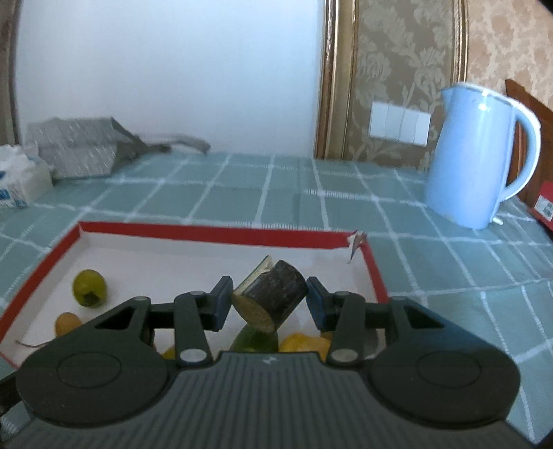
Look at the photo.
> the depth at the blue kettle near (x=480, y=155)? Round it. Write numbers in words.
Twelve inches.
> How far away does the dark cucumber chunk near (x=273, y=299) sit from the point where this was shot? Round it. Write numbers in words.
Five inches.
> Along the viewing direction, how far away is the spot at pixel (x=444, y=71)? Round it. Write numbers in words.
Nineteen inches.
> Which one's nearer, the spot at pixel (x=329, y=25) or the spot at pixel (x=436, y=201)?
The spot at pixel (x=436, y=201).
> Say whether the spot at pixel (x=139, y=165) is located less than 10 inches from the camera that shot this. True or false?
False.
> Give the depth of the spot at pixel (x=190, y=282) relative to the camera. Round it. Write numbers in words.
Nine inches.
> What's the z-distance of the spot at pixel (x=432, y=275) from the camera? Round it. Write numbers in words.
Ten inches.
> How far does the camera sit from the spot at pixel (x=83, y=260)? Round it. Write numbers in words.
Nine inches.
